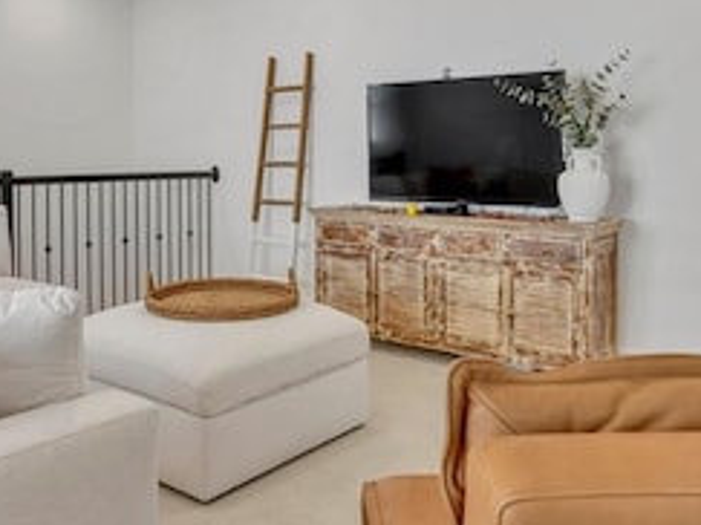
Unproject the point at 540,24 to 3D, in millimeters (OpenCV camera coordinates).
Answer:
(1047, -1338, 4031)

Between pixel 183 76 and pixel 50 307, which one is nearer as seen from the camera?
pixel 50 307

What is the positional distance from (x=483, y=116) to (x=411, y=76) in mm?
653

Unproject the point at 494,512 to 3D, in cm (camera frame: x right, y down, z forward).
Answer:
(14, 23, 78)

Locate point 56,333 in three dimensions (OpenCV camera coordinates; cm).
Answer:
(-60, 13, 152)

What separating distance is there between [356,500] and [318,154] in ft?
9.78

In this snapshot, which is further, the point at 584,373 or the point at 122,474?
the point at 122,474

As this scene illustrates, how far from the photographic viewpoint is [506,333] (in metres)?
3.90

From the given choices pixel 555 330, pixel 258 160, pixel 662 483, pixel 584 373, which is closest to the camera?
pixel 662 483

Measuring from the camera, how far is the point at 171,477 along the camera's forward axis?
2.61m

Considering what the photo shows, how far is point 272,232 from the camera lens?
18.0 ft

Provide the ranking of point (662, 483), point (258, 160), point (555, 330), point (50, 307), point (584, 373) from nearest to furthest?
1. point (662, 483)
2. point (584, 373)
3. point (50, 307)
4. point (555, 330)
5. point (258, 160)

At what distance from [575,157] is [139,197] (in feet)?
11.3

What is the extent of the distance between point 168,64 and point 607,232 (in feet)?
12.5

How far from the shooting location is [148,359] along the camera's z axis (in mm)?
2610

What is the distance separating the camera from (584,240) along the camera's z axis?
11.8 feet

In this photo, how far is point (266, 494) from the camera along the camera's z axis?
261 cm

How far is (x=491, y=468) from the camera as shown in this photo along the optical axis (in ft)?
2.68

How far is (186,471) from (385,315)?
77.2 inches

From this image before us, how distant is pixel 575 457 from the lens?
0.81 metres

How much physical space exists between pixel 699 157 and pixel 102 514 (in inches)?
126

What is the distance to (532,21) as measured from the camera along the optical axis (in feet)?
13.3

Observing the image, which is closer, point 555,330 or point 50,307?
point 50,307
